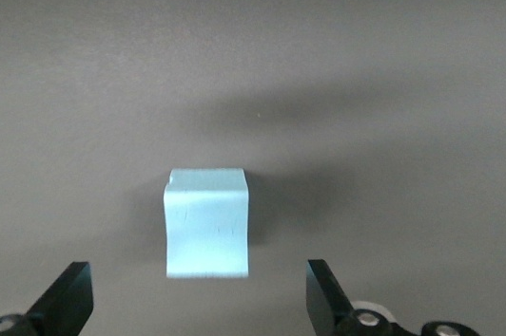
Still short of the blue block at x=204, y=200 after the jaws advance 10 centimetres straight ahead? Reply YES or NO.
NO.
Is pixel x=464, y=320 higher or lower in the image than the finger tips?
Lower.
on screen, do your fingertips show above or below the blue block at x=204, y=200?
Below.
